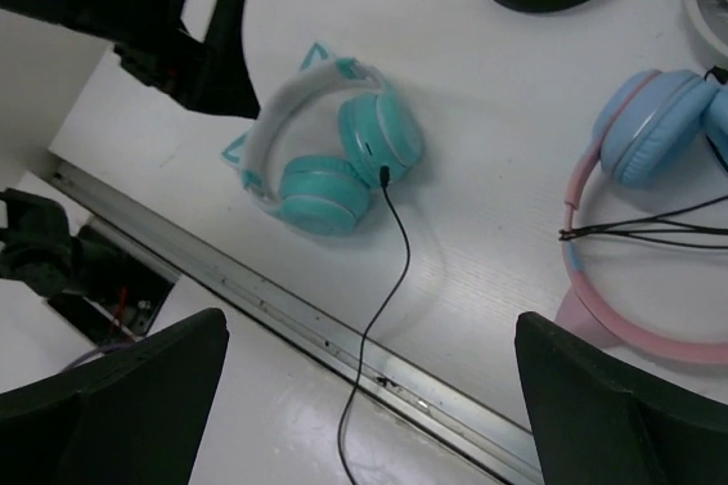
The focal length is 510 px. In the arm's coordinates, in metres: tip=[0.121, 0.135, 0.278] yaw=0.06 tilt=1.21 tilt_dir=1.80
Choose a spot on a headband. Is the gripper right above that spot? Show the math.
Headband: pixel (329, 76)
Going straight down, the gripper lands at: (529, 379)
Offset right in the picture ≈ -0.180 m
Offset up in the picture ≈ 0.320 m
Picture right, in the arm's axes = (cos(yaw), sin(yaw)) = (cos(0.06), sin(0.06)) = (0.998, 0.060)
Picture up, in the arm's axes = (-sin(yaw), cos(yaw)) = (-0.060, 0.998)
Move = offset right × picture right + offset up × picture up = -0.180 × (0.998, 0.060) + 0.320 × (-0.060, 0.998) = (-0.199, 0.309) m
New position = tip + move = (0.121, 0.135) + (-0.199, 0.309) = (-0.078, 0.444) m
Length of the move = √((-0.199)² + 0.309²) = 0.368 m
Lined up (within 0.02 m)? 0.368 ≥ 0.02, so no
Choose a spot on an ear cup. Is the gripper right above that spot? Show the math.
Ear cup: pixel (323, 196)
Going straight down, the gripper lands at: (529, 379)
Offset right in the picture ≈ -0.147 m
Offset up in the picture ≈ 0.152 m
Picture right, in the arm's axes = (cos(yaw), sin(yaw)) = (cos(0.06), sin(0.06)) = (0.998, 0.060)
Picture up, in the arm's axes = (-sin(yaw), cos(yaw)) = (-0.060, 0.998)
Move = offset right × picture right + offset up × picture up = -0.147 × (0.998, 0.060) + 0.152 × (-0.060, 0.998) = (-0.156, 0.143) m
New position = tip + move = (0.121, 0.135) + (-0.156, 0.143) = (-0.035, 0.278) m
Length of the move = √((-0.156)² + 0.143²) = 0.212 m
Lined up (within 0.02 m)? 0.212 ≥ 0.02, so no
